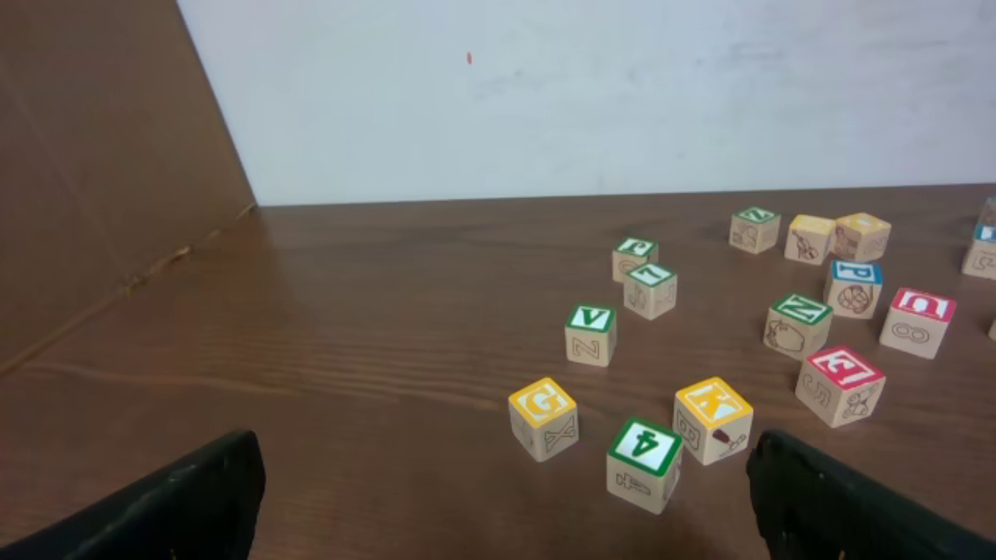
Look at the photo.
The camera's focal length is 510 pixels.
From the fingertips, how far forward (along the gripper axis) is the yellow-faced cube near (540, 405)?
~6.2 inches
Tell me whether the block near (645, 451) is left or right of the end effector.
right
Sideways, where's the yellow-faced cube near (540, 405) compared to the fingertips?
0.9 inches to the right
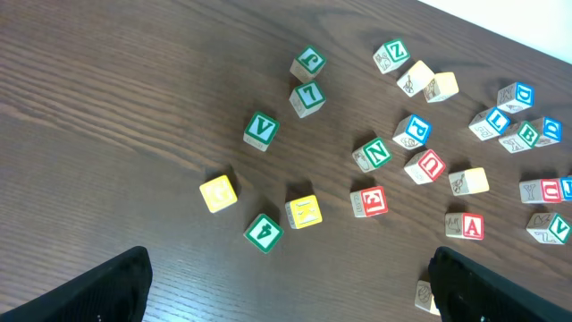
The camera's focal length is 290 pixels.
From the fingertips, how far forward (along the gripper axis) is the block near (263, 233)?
~6.6 inches
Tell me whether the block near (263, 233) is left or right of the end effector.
left
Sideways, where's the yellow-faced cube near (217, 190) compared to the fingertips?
2.9 inches to the left
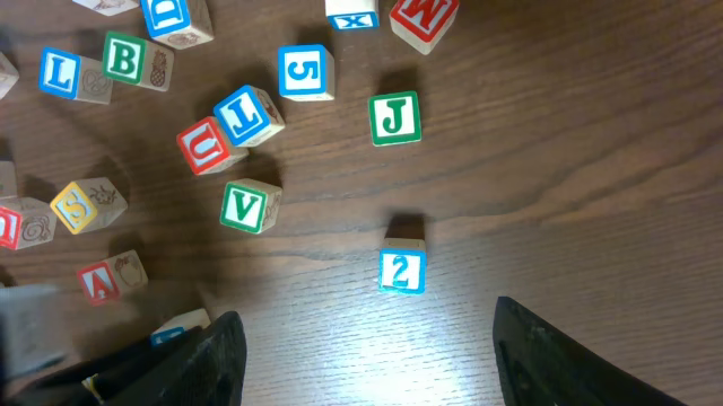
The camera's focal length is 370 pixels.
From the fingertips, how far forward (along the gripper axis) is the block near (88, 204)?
~6.5 inches
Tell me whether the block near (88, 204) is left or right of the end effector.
left
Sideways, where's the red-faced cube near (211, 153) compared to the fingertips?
3.9 inches to the left
